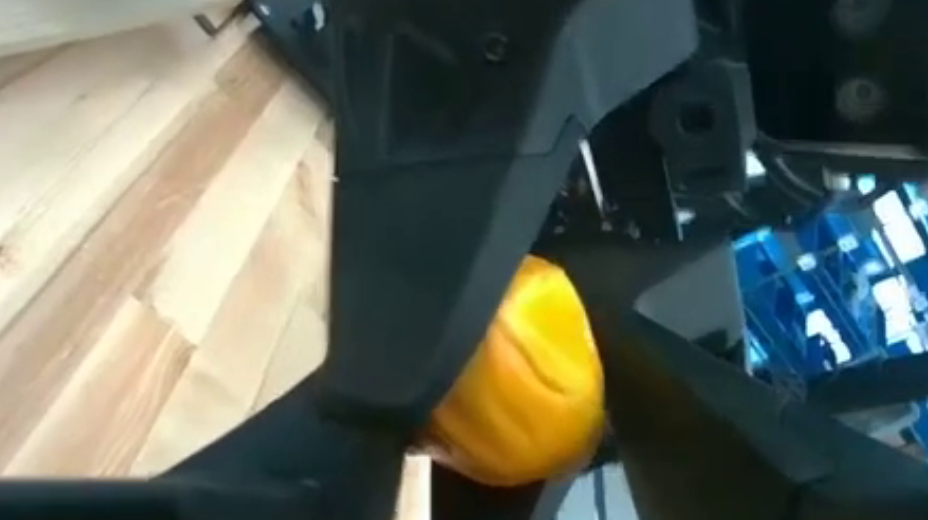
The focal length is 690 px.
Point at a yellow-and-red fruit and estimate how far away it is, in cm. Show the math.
Position in the image: (514, 362)
Edges: (483, 483), (585, 312)
Apparent size = √((585 − 483)² + (483 − 312)²) = 199 px
Actual size ≈ 2.7 cm
Distance from the camera = focal length × actual size ÷ apparent size = 690 × 2.7 ÷ 199 = 9.4 cm
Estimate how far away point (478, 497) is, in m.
0.107
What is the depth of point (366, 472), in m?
0.071
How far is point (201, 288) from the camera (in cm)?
38.8
